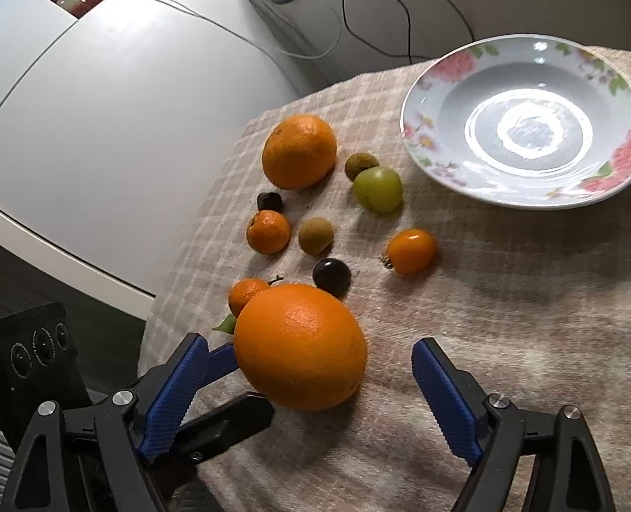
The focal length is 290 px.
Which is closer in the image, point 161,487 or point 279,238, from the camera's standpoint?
point 161,487

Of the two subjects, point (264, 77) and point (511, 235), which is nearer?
point (511, 235)

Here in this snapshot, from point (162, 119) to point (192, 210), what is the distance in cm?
16.6

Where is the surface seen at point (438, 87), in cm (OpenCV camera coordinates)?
(9.6, -13.1, 18.6)

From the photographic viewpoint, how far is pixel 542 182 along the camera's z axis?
0.405 ft

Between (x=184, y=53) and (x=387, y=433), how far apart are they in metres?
0.59

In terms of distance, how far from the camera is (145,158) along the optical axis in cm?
38.4

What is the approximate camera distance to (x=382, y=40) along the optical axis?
18.19 inches

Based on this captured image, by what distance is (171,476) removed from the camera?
0.254 feet

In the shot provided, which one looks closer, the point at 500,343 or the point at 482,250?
the point at 500,343

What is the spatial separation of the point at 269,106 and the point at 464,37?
16.76 inches

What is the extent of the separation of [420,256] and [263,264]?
0.481 feet

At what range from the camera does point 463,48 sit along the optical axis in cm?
17.6

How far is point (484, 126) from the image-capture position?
6.61 inches

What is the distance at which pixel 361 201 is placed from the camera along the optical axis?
0.20 m

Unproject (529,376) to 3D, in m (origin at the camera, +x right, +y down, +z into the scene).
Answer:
(0.096, 0.053, 0.096)

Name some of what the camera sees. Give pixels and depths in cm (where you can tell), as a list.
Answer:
- white floral plate (599,184)
- large orange (301,345): 12.3 cm
- white cabinet (67,102)

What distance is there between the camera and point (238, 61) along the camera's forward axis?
1.551 ft
